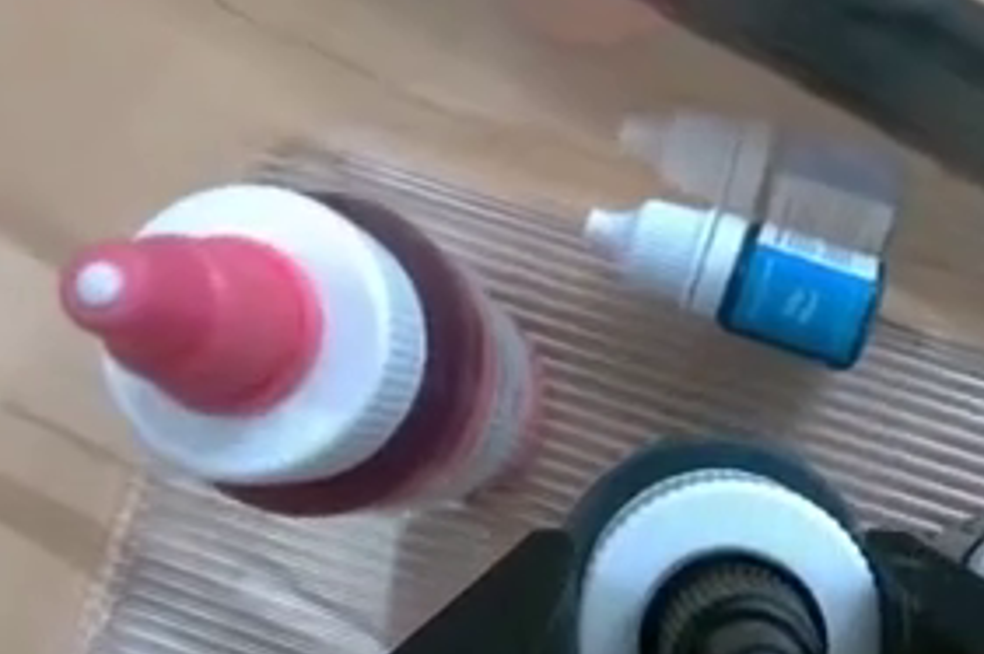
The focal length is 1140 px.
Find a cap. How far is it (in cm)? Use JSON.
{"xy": [667, 243], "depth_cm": 18.2}
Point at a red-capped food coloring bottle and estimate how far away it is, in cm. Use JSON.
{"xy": [316, 358], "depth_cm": 9.7}
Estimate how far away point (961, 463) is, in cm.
19.5
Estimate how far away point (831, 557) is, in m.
0.10
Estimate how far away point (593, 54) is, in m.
0.20
